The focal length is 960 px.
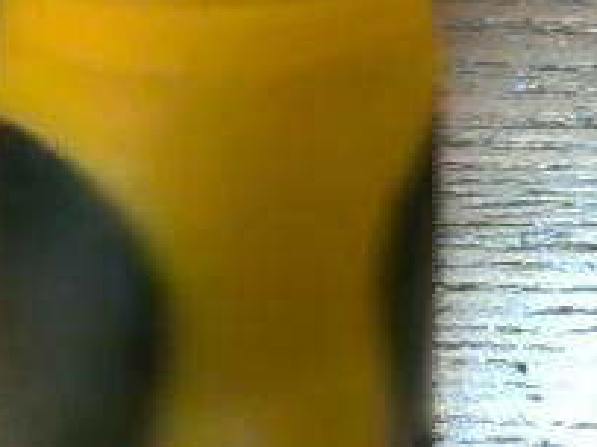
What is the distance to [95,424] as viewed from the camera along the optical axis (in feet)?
0.23

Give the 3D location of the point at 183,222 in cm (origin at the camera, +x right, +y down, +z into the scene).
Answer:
(-0.7, 0.0, 6.1)

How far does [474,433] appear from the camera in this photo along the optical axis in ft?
0.31

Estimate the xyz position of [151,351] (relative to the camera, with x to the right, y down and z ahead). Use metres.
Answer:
(-0.010, 0.009, 0.066)

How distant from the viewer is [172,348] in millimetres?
65

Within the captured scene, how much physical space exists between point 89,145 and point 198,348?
0.052 feet

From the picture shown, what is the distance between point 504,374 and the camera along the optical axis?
91 mm

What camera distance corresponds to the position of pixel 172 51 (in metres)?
0.06

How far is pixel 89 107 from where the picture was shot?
0.194 ft

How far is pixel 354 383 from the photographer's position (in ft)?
0.23

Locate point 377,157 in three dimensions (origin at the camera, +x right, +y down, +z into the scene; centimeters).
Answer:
(0.5, -0.4, 6.4)

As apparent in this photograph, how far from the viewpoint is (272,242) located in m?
0.06

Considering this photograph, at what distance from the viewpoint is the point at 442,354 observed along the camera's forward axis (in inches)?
3.52

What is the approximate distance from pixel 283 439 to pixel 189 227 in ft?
0.06
